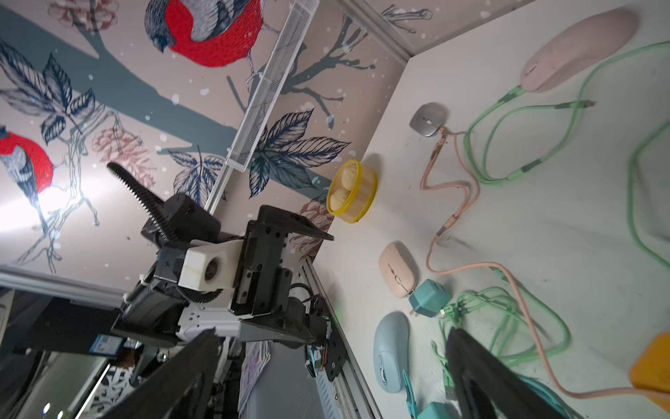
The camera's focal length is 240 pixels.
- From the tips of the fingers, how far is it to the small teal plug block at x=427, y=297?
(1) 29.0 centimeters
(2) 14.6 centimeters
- 1
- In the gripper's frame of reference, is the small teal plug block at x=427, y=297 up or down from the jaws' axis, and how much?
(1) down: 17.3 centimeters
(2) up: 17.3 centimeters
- 1
